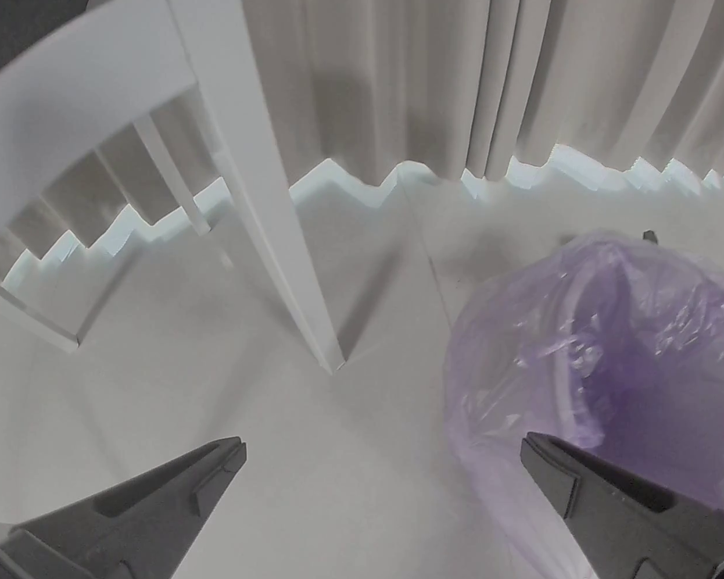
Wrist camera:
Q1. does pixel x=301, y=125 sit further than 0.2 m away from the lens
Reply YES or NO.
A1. YES.

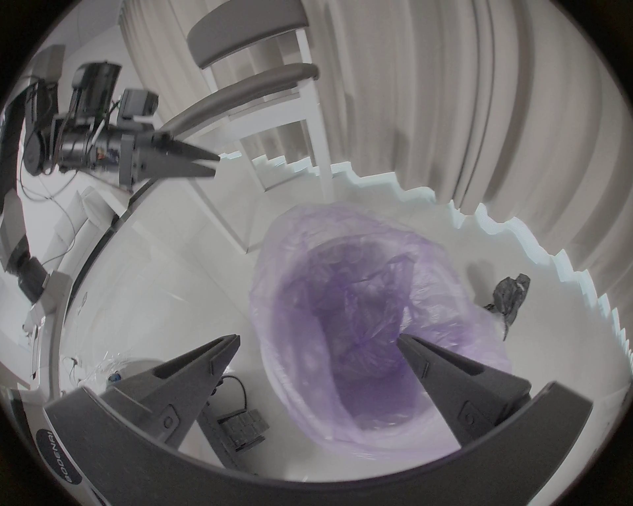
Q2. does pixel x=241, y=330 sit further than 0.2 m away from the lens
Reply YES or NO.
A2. YES.

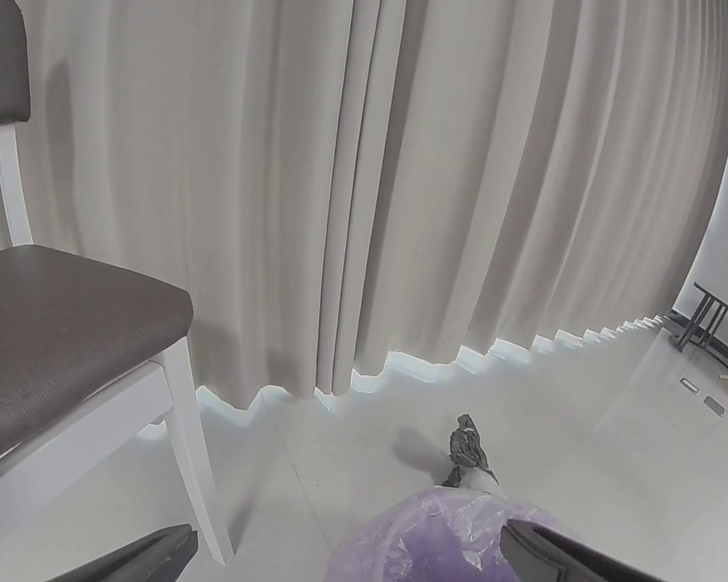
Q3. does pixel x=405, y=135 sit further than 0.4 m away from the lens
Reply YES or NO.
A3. YES.

